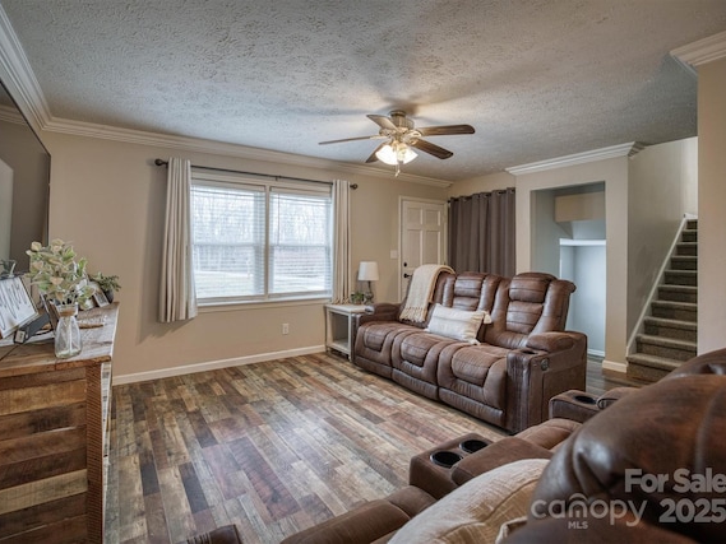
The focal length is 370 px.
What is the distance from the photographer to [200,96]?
2.72m

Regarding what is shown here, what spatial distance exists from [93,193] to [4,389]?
2.62 meters

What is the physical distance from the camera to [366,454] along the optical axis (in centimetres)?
236

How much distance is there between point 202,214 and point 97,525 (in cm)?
301

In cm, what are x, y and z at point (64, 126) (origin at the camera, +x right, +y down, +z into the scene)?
(-265, -129, 316)

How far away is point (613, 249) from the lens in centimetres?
421

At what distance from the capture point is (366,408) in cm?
305

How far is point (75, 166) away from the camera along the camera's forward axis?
10.6 feet

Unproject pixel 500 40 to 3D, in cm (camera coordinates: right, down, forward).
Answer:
(75, -127, 205)

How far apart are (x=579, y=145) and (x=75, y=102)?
474 centimetres

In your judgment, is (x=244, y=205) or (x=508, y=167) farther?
(x=508, y=167)

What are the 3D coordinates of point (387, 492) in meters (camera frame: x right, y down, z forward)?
(0.13, 1.18, 1.98)

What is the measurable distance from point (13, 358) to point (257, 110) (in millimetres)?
2384

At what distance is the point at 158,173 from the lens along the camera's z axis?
11.9 feet

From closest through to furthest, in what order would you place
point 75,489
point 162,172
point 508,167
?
point 75,489, point 162,172, point 508,167

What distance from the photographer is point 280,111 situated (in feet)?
9.95

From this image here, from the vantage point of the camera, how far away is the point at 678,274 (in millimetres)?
4695

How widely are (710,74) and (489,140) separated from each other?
1850 mm

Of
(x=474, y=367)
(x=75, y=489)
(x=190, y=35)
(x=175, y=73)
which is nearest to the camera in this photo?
(x=75, y=489)

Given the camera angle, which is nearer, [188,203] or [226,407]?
[226,407]

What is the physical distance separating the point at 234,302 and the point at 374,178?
254 cm

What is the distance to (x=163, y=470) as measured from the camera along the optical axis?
6.94 ft

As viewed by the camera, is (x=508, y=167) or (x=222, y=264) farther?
(x=508, y=167)
